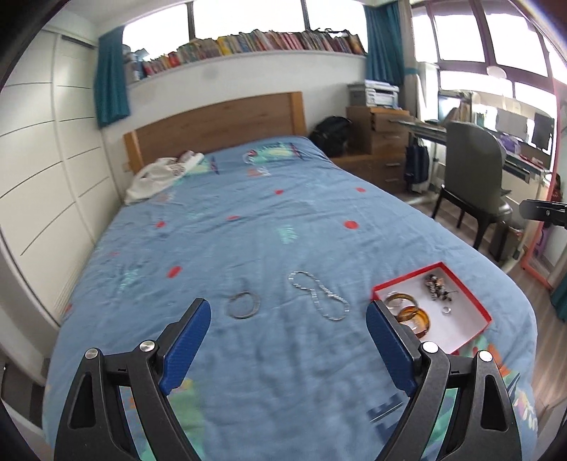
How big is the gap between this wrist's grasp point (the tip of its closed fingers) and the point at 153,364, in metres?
0.086

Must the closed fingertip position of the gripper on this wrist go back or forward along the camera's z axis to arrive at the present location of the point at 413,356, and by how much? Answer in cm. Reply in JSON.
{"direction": "back", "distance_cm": 6.8}

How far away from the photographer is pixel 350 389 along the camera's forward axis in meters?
0.284

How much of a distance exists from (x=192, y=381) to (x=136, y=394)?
1.186ft

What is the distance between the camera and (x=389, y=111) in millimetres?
1463

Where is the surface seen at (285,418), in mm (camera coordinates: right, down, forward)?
(-4, 277, 260)

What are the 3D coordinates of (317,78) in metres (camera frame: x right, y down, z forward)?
(0.269, -1.470, 1.550)

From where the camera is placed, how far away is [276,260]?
567 millimetres

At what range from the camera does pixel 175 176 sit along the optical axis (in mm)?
1248

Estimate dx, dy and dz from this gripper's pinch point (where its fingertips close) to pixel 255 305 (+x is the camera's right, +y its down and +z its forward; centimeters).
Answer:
(-6.9, 10.1, 32.1)

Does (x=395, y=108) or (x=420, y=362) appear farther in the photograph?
(x=395, y=108)

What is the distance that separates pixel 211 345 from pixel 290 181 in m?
0.850

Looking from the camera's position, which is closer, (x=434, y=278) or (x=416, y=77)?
(x=434, y=278)

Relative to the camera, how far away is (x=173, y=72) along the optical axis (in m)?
1.206

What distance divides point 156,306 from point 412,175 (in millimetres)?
1944

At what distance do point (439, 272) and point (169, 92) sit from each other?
206.2 cm

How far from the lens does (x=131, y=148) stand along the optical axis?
4.508 feet

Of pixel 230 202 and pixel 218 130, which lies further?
pixel 218 130

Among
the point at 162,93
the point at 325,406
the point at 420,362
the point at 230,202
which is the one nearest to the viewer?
the point at 420,362

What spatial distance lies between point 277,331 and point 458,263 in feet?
1.618

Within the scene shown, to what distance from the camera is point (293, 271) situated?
52.6cm

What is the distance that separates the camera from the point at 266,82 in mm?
1479

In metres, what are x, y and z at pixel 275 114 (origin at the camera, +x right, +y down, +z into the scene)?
(-0.107, -1.065, 1.613)

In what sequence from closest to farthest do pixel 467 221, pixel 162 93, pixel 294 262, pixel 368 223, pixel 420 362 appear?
pixel 420 362, pixel 294 262, pixel 368 223, pixel 162 93, pixel 467 221

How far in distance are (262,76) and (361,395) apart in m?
2.039

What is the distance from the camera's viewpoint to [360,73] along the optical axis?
1584 millimetres

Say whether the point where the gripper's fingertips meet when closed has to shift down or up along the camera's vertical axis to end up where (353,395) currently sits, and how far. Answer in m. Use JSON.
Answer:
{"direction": "down", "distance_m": 0.212}
